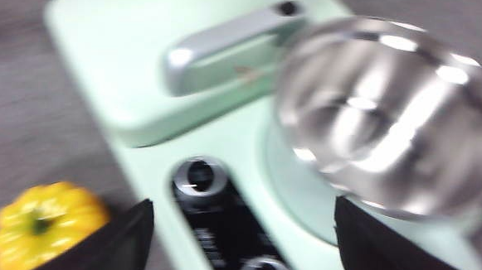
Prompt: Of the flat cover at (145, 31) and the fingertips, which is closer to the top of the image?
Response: The flat cover at (145, 31) is closer to the top edge than the fingertips.

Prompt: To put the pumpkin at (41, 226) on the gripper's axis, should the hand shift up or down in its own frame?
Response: The gripper should go down.

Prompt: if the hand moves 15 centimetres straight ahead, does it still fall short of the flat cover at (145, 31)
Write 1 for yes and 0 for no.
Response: 1

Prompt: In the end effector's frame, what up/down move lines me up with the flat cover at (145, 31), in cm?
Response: It's 2.7 centimetres up.

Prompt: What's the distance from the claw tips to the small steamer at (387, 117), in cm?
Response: I'd put it at 20.3 centimetres.

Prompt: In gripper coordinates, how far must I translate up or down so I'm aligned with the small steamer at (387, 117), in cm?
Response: Move the gripper 3.1 centimetres down.

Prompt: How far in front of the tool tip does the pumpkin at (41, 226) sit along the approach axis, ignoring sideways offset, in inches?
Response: 4.7 inches in the pointing direction.

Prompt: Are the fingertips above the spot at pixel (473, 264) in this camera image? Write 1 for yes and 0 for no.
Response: 1.

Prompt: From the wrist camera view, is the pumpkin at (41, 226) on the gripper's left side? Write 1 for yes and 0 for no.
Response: 1

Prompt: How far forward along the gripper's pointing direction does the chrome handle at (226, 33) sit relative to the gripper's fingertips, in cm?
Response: 18.8 centimetres or so.

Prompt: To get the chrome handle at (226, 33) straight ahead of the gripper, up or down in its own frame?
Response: Shift up.

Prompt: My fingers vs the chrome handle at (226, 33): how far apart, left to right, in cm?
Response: Approximately 1.4 centimetres left.

